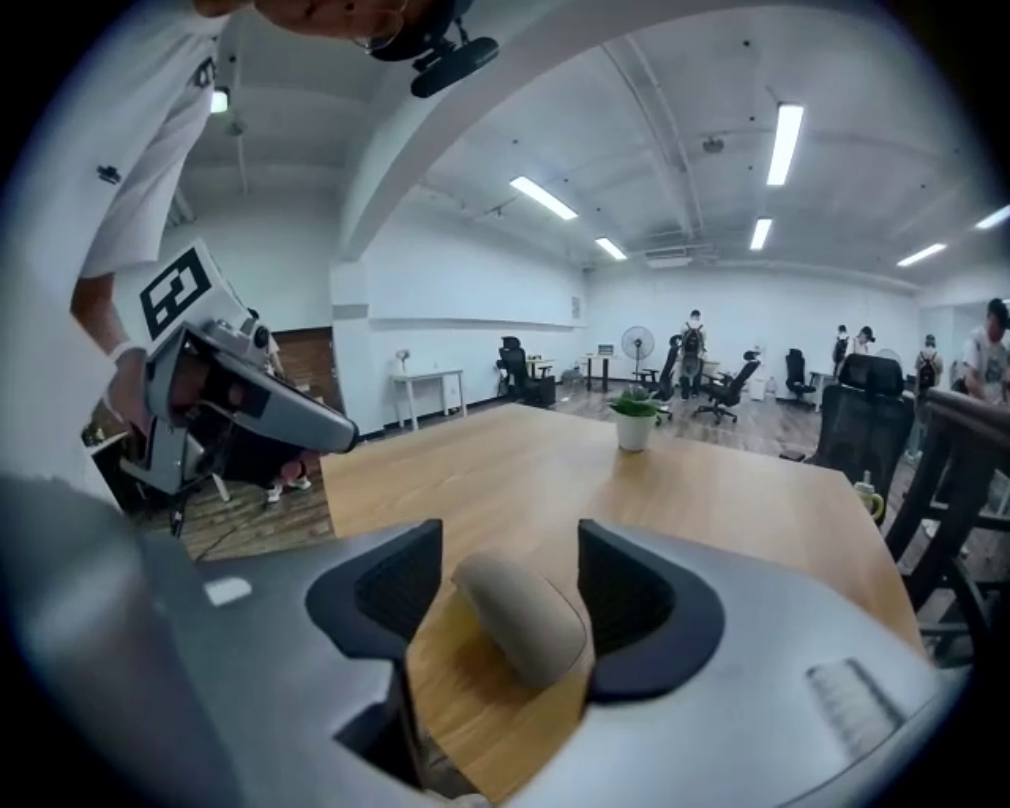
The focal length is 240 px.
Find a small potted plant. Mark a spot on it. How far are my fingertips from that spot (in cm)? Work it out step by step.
Where the fingertips would meet: at (489, 516), depth ~ 10.7 cm
Small potted plant: at (636, 411), depth ~ 49.5 cm
Forward = object depth - fingertip depth = 49.5 - 10.7 = 38.8 cm
Right of the fingertips ~ 30.3 cm
Down from the fingertips ~ -3.8 cm
Straight-line distance = sqrt(forward**2 + right**2 + down**2) = sqrt(38.8**2 + 30.3**2 + (-3.8)**2) = 49.4 cm
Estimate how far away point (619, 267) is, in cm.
490.7
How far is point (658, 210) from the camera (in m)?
2.900
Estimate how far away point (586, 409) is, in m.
3.529
